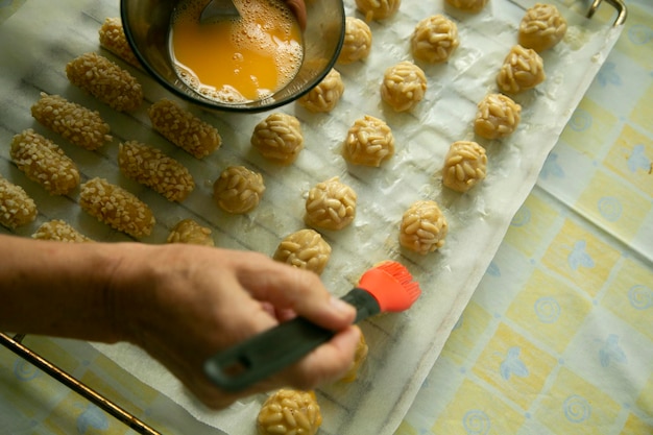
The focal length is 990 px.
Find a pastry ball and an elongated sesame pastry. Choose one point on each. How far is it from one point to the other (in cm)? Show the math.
Pastry ball: pixel (305, 250), depth ~ 68.5 cm
Elongated sesame pastry: pixel (71, 121), depth ~ 70.0 cm
Gap across the image ~ 18.9 cm
Depth gap = 70.0 - 68.5 = 1.5 cm
Straight-line distance = sqrt(gap across the image**2 + depth gap**2) = sqrt(18.9**2 + 1.5**2) = 19.0 cm
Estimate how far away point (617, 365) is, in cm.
72.1
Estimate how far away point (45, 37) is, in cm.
73.5
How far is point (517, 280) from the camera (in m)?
0.738
